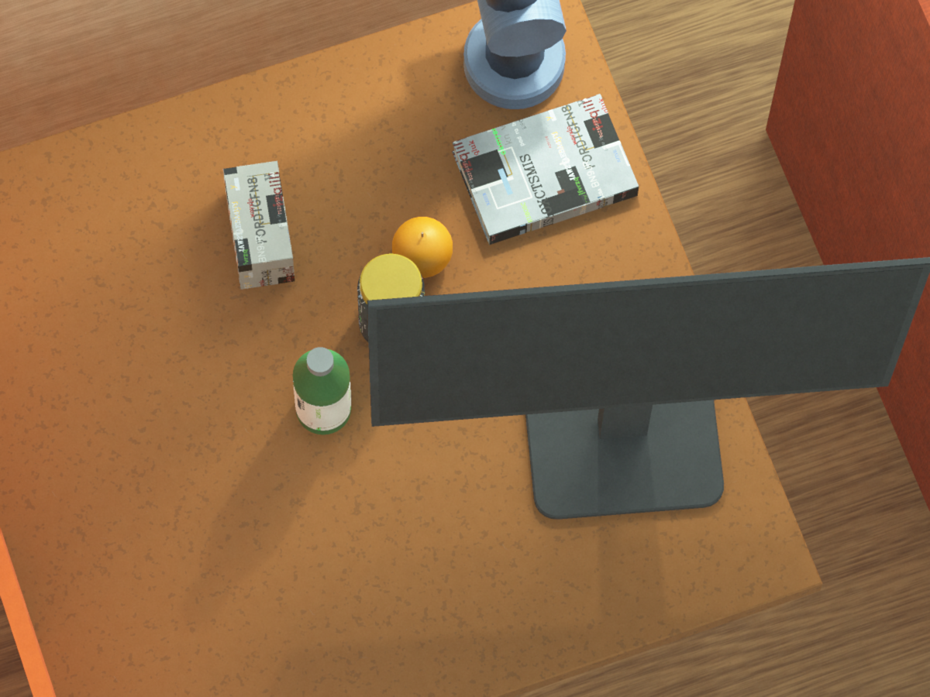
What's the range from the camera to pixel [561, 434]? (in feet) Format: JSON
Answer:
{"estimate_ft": 13.2}
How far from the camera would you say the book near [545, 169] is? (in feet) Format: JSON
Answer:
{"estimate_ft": 13.5}
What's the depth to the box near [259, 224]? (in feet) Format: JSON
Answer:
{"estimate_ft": 13.2}
